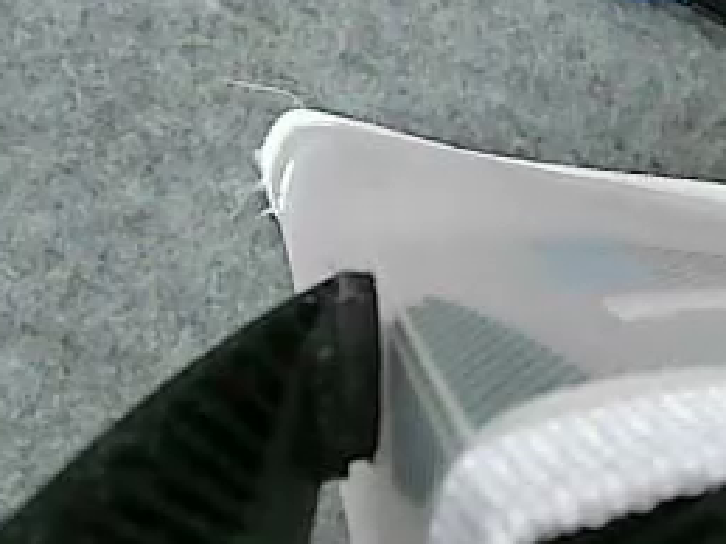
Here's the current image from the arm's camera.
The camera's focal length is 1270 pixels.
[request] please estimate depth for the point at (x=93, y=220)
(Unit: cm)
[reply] About 26 centimetres.
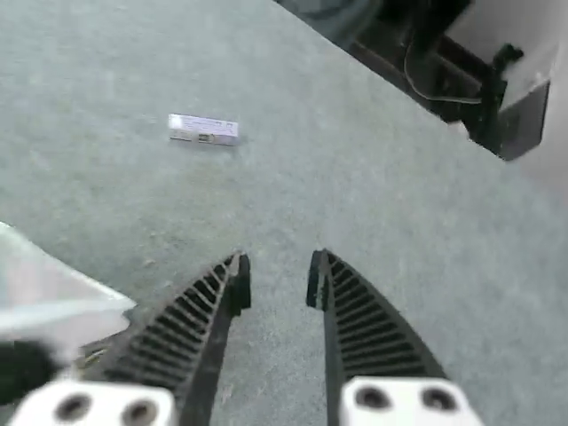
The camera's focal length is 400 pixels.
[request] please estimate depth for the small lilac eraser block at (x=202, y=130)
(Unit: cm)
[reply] About 37 centimetres.
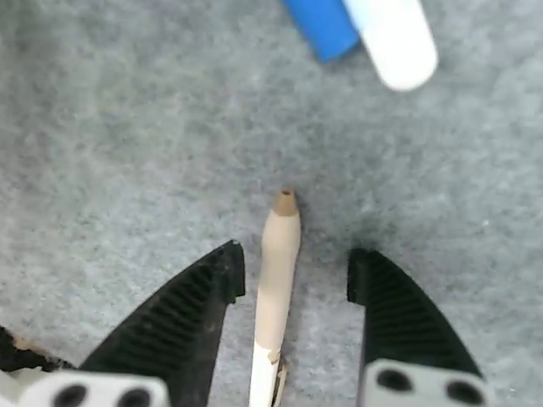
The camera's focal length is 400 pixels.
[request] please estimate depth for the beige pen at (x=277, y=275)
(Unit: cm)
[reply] About 12 centimetres.
